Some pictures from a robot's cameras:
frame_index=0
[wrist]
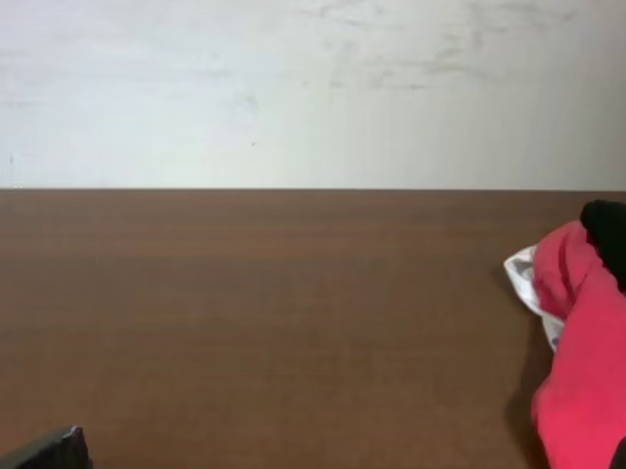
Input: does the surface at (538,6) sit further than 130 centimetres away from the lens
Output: no
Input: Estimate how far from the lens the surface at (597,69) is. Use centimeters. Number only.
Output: 56.0
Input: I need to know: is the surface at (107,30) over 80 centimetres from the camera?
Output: no
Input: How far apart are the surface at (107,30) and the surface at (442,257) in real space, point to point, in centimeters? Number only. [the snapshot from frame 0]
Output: 39.1
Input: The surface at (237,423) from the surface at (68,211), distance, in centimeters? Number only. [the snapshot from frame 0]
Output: 36.2
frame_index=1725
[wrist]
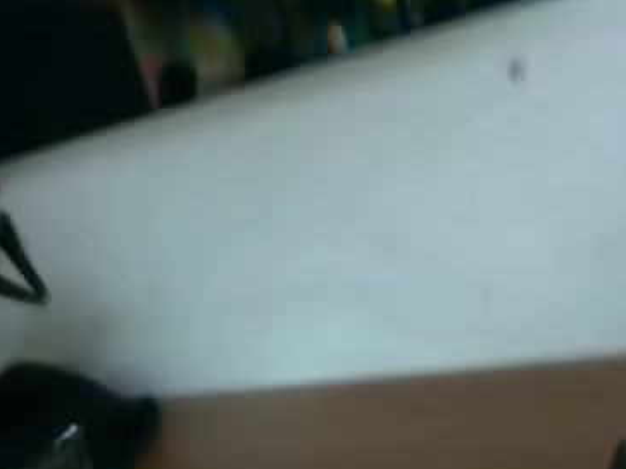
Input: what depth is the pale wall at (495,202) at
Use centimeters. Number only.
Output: 60.6
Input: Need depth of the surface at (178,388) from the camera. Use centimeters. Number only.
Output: 82.2
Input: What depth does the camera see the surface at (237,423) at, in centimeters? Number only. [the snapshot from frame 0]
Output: 32.8
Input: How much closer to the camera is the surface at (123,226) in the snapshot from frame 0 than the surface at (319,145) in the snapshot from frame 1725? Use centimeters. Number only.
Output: 9.3
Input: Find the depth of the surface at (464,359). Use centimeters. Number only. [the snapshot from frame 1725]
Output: 67.0
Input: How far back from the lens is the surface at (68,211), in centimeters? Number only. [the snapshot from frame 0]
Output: 59.4
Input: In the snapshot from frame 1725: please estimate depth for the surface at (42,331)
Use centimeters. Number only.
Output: 87.2
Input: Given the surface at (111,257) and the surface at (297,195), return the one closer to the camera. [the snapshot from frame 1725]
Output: surface at (297,195)
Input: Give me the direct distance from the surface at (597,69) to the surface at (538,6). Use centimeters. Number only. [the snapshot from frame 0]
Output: 9.3
